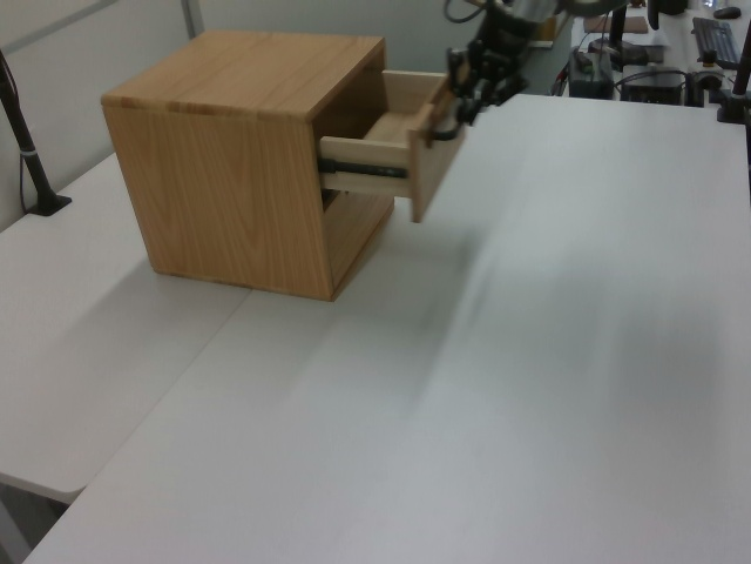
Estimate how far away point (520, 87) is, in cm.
107.3
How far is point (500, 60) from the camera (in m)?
1.045
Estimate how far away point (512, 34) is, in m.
0.995
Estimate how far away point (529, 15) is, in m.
0.973
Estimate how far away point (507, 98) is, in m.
1.083
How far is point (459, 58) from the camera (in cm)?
104.7
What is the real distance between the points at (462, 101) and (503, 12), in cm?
14.6
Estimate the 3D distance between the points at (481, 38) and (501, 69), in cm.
5.7
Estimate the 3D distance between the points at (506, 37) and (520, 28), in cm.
2.1
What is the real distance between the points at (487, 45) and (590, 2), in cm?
19.2
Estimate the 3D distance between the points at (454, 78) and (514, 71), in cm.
8.9
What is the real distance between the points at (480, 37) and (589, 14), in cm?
19.1
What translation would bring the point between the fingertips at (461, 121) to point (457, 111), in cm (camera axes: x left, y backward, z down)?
0.9, 1.9, -1.2
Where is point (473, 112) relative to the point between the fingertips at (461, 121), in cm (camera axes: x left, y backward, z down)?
-1.6, 1.5, -1.1
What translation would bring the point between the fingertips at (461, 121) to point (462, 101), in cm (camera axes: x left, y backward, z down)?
0.2, 2.9, -2.4
